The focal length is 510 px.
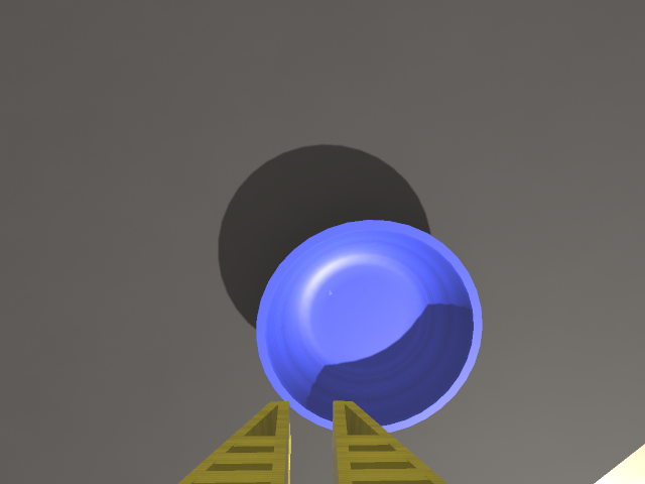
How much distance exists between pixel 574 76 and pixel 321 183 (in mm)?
95

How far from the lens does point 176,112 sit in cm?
17.3

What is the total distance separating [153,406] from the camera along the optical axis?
0.194 metres

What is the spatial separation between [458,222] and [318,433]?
0.321 feet

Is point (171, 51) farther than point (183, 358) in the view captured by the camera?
No

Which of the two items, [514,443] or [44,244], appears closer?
[44,244]

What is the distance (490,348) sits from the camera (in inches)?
7.66

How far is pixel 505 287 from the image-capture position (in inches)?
7.48

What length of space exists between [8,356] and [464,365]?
166mm

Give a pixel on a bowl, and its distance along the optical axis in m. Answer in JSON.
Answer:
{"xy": [369, 324], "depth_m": 0.186}

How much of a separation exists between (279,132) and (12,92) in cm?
9.0

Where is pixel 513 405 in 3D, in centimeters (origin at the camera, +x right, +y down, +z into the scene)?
(7.5, 6.5, 20.0)

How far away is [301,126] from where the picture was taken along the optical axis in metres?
0.176

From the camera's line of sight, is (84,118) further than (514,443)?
No

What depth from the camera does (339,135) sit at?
17.7 cm

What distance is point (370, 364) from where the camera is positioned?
7.47 inches

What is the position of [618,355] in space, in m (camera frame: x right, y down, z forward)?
(0.115, 0.044, 0.197)

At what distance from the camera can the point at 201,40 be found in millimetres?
169
